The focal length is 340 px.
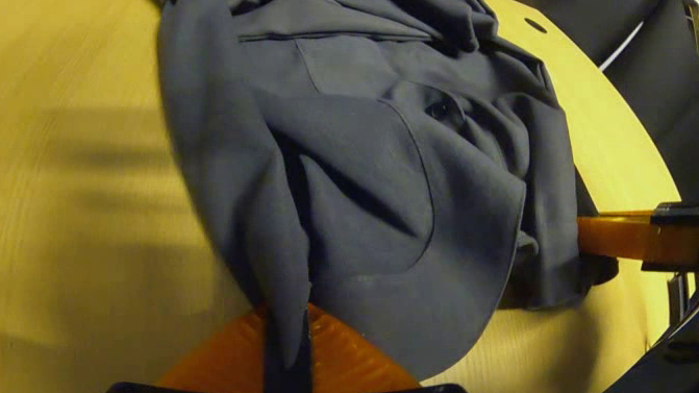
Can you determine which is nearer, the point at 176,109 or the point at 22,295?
the point at 22,295

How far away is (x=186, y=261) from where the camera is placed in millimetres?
148

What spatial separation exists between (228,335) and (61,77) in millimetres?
256

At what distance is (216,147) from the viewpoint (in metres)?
0.17

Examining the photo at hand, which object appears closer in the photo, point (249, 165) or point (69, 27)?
point (249, 165)

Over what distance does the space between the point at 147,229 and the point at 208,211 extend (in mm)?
36

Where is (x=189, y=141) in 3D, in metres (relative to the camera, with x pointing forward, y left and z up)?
(0.172, 0.091, 0.035)

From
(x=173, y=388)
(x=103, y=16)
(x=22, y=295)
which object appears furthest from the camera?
(x=103, y=16)

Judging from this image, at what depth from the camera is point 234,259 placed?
0.491ft

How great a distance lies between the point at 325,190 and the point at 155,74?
0.16m

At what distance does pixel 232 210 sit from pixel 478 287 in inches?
5.38

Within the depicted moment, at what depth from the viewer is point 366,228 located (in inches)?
6.45

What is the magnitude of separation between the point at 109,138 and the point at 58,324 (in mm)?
133

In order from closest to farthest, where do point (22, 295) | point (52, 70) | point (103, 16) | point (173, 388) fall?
point (173, 388)
point (22, 295)
point (52, 70)
point (103, 16)

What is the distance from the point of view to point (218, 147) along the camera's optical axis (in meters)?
0.17

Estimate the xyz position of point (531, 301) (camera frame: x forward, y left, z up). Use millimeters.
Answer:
(180, -118, -77)

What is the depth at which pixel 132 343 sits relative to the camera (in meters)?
0.12

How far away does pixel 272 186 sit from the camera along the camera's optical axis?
153mm

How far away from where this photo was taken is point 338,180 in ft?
0.56

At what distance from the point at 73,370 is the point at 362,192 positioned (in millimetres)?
184

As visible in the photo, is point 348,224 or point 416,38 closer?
point 348,224

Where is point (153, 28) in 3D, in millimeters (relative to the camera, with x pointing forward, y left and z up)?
(224, 170, 169)

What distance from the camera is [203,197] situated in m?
0.16
